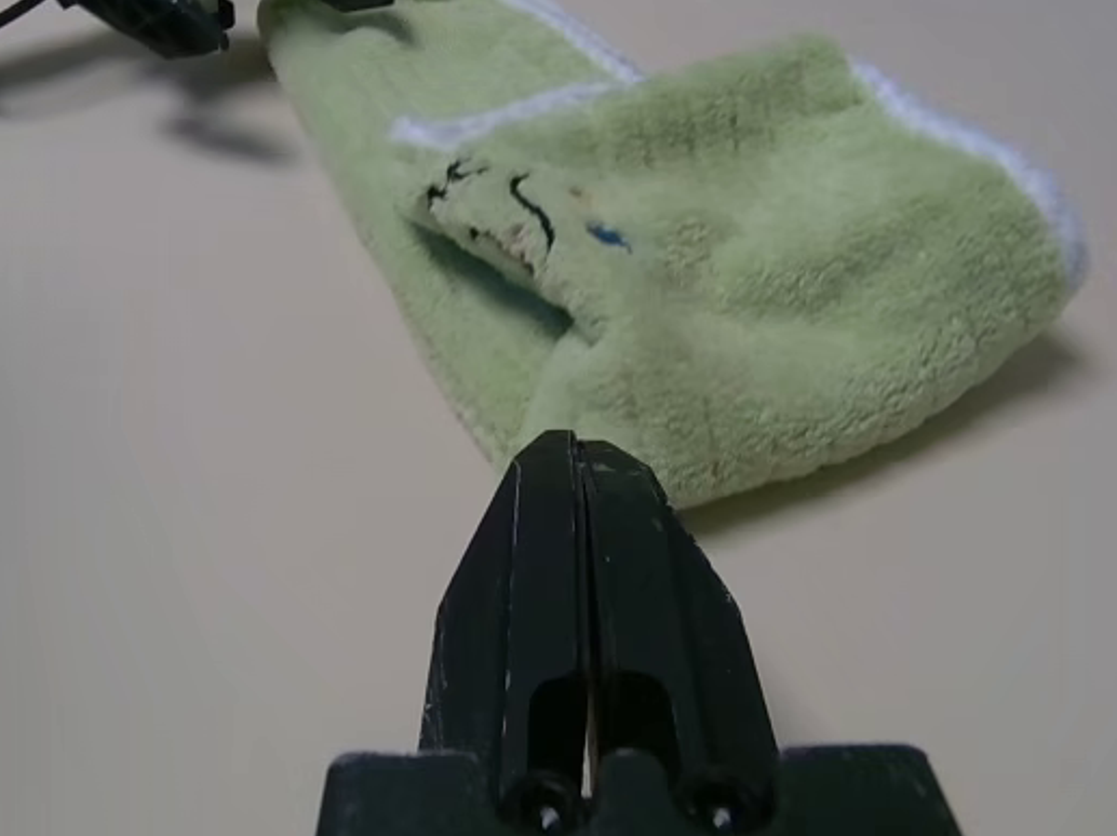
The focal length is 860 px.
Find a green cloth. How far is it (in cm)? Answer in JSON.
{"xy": [737, 264], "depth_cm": 19.1}
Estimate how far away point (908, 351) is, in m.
0.181
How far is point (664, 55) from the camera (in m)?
0.350
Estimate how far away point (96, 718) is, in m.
0.155
